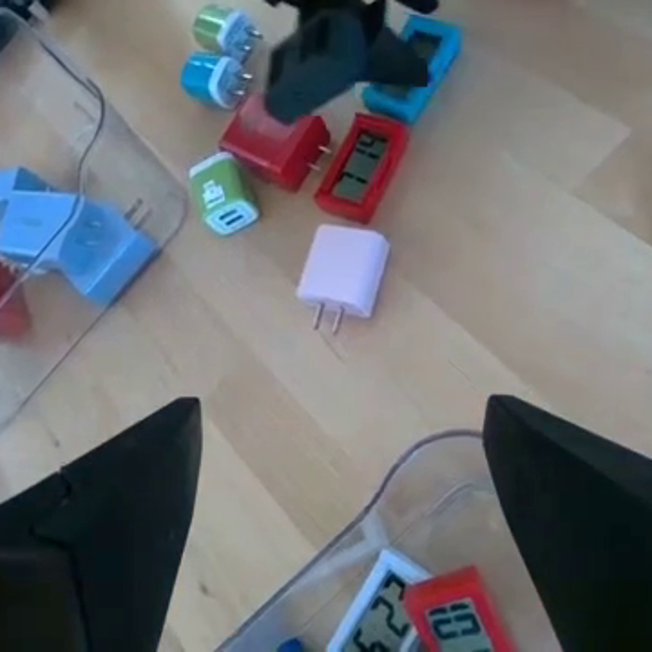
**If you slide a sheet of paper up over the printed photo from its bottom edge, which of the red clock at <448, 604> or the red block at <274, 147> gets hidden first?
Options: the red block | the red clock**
the red clock

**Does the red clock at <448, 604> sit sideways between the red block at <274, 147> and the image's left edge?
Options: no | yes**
no

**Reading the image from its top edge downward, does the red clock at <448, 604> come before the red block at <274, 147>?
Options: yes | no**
no

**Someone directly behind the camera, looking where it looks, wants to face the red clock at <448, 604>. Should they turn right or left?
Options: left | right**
right

